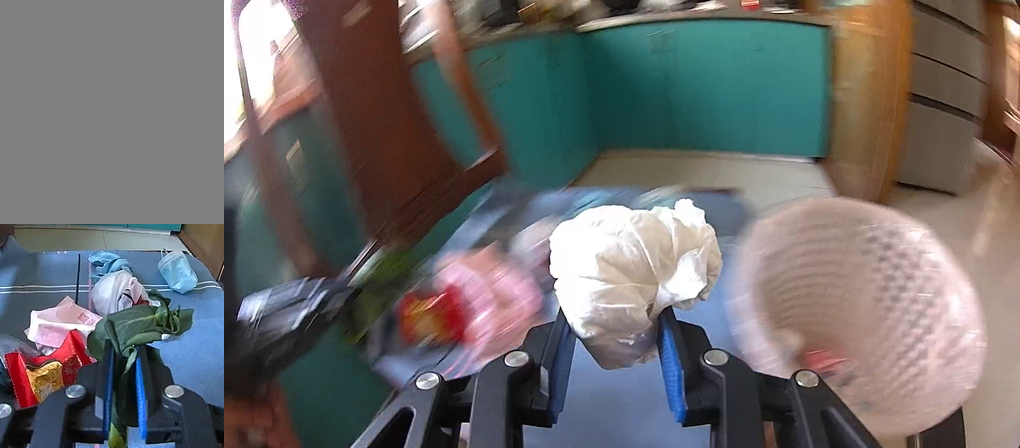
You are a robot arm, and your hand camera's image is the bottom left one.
The camera is separated from the face mask at <177, 273> by 37.1 cm.
From the lens, the chair at <209, 348> is about 30.3 cm away.
The green leafy stalk at <132, 344> lies at roughly 11.0 cm from the camera.
From the lens, the point at <56, 264> is about 41.6 cm away.
Of the point at <23, 381> and the point at <113, 315>, the camera is farther from the point at <23, 381>.
The camera is separated from the point at <41, 349> by 26.3 cm.
Given the point at <73, 312> and the point at <21, 380>, the farther one from the lens is the point at <73, 312>.
Looking through the camera, the point at <117, 299> is about 29.1 cm away.
